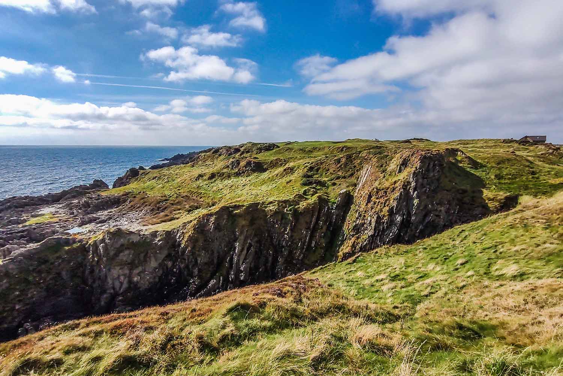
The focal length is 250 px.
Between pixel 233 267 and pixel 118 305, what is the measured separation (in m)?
15.7

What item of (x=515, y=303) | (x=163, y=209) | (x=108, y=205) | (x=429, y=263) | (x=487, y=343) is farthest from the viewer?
(x=108, y=205)

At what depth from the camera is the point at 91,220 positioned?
178 feet

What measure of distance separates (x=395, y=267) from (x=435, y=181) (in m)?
15.4

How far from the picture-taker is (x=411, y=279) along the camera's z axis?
67.7 feet

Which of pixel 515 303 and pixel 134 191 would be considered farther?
pixel 134 191

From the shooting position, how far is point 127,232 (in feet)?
121

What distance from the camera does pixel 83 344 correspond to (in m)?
11.1

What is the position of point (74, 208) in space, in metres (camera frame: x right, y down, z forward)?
(-53.43, 5.27, 63.16)

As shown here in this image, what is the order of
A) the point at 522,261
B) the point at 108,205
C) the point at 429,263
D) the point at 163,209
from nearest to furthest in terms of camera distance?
the point at 522,261 → the point at 429,263 → the point at 163,209 → the point at 108,205

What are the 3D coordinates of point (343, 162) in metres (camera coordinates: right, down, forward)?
(13.41, -5.47, 52.91)

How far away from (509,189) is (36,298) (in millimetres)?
59829

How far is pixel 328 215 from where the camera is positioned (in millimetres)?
36781

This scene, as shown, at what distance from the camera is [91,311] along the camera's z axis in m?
32.5

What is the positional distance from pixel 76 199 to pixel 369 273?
83740 millimetres

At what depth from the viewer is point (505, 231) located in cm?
2261

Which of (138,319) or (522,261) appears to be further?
(522,261)

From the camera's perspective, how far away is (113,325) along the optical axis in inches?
506

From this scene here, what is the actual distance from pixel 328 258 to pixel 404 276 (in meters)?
12.0

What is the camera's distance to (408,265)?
2364 cm

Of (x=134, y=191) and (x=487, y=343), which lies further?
(x=134, y=191)

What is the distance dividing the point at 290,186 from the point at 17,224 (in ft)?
195

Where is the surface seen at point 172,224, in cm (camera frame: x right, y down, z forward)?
(-1840, 615, 4122)
